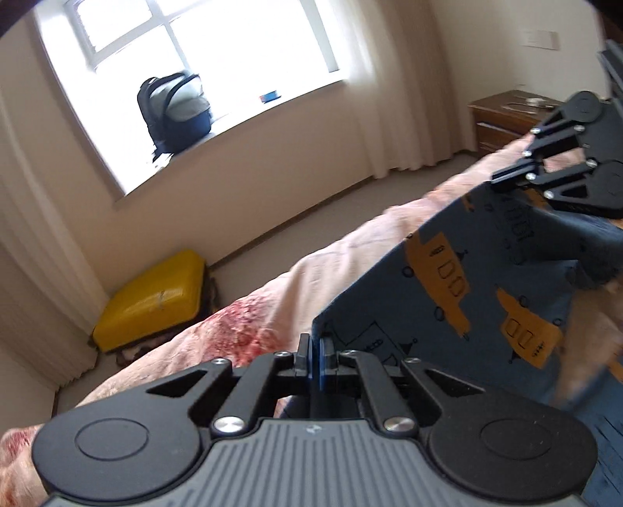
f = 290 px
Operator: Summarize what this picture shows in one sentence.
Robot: A black and grey gripper pinches a blue cloth printed with orange cars above a bed in a bright room, with another gripper at the right also at the cloth.
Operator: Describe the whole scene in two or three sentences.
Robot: The view is tilted and shows a bedroom with a pink patterned cover on the bed and a blue cloth with orange car prints held up by black grippers. Behind the bed, a backpack sits on the sill of a bright window with pale curtains. A yellow case is on the floor by the wall, and a brown wooden bedside table is at the upper right.
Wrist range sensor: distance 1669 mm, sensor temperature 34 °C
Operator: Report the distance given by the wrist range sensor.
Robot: The wrist range sensor reads a distance of 1669 mm.
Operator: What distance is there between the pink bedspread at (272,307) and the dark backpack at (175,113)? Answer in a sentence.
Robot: Taking depth into account, the pink bedspread at (272,307) and the dark backpack at (175,113) are 129.5 centimetres apart.
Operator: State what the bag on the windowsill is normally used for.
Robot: A backpack is used for carrying belongings on one's back.
